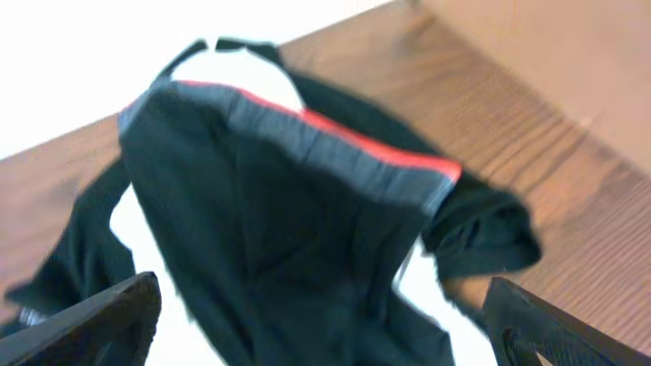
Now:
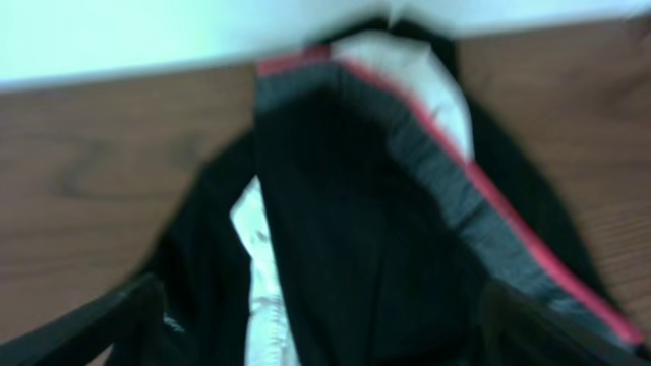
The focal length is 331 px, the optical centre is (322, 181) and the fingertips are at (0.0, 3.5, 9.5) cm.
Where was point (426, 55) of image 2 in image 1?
[249, 56]
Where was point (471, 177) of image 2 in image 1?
[303, 119]
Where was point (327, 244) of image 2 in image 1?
[193, 205]
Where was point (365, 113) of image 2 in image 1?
[198, 101]
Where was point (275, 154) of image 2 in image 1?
[139, 158]
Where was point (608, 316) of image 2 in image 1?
[434, 166]
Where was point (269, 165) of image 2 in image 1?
[136, 167]
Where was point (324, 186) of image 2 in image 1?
[184, 164]
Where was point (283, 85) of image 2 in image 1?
[135, 109]
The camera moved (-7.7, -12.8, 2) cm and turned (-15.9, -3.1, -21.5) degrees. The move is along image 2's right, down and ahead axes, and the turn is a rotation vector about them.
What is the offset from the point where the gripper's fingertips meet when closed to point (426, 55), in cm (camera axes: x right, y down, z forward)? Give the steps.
Same point in image 1: (249, 56)
Lens distortion: small
Without the rotation = (249, 56) rotated by (15.9, 3.1, 21.5) degrees = (334, -80)
Disparity in y = -80 - 55 = -135 px
Pixels from centre = -80 - 181 = -261 px
Depth = (focal length · move down - pixels from centre · move ahead) / disparity = (331 · (-12.8) - (-261) · 2) / (-135) = (-4236.8 - (-522)) / (-135) = -3714.8 / (-135) = 27.5 cm
Right of the camera = (x - centre x) · depth / focal length = (426 - 322) · 27.5 / 331 = 8.6 cm
Down from the camera = (y - centre y) · depth / focal length = (55 - 181) · 27.5 / 331 = -10.5 cm
Offset = (right, down, depth) - fingertips = (8.6, -10.5, 27.5) - (0.0, 3.5, 9.5) = (8.6, -14.0, 18.0) cm
If I closed now, would that point be between the fingertips? no
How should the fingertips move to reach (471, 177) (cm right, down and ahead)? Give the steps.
Same point in image 1: (303, 119)
Lens distortion: small
Without the rotation = (303, 119) rotated by (15.9, 3.1, 21.5) degrees = (364, 19)
Disparity in y = 19 - 177 = -158 px
Pixels from centre = 19 - 181 = -162 px
Depth = (focal length · move down - pixels from centre · move ahead) / disparity = (331 · (-12.8) - (-162) · 2) / (-158) = (-4236.8 - (-324)) / (-158) = -3912.8 / (-158) = 24.8 cm
Right of the camera = (x - centre x) · depth / focal length = (471 - 322) · 24.8 / 331 = 11.2 cm
Down from the camera = (y - centre y) · depth / focal length = (177 - 181) · 24.8 / 331 = -0.3 cm
Offset = (right, down, depth) - fingertips = (11.2, -0.3, 24.8) - (0.0, 3.5, 9.5) = (11.2, -3.8, 15.3) cm
If I closed now, would that point be between the fingertips? no
